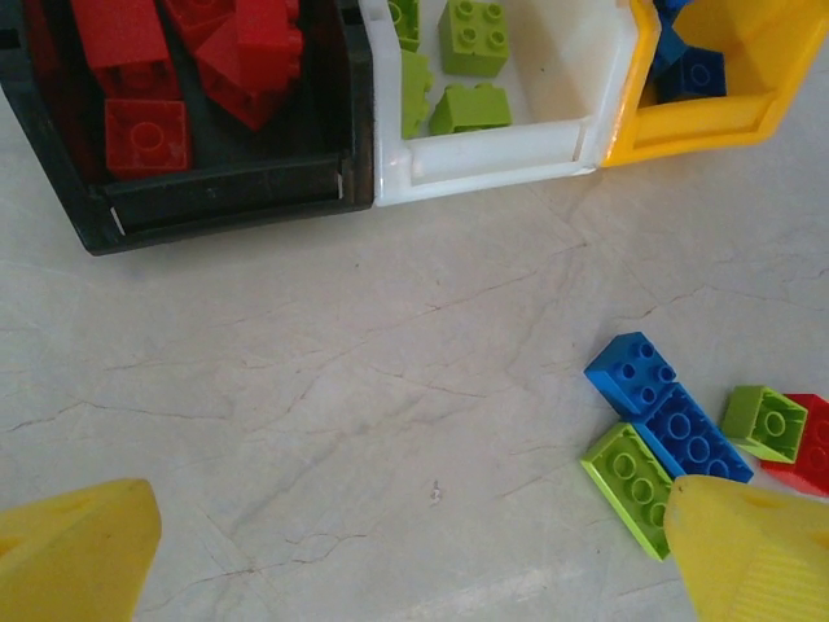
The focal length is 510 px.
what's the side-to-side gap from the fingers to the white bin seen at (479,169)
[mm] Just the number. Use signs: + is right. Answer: 34
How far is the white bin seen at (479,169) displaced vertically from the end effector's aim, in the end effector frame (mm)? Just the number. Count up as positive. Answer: 28
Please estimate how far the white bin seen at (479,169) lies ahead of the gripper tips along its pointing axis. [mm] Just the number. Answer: 176
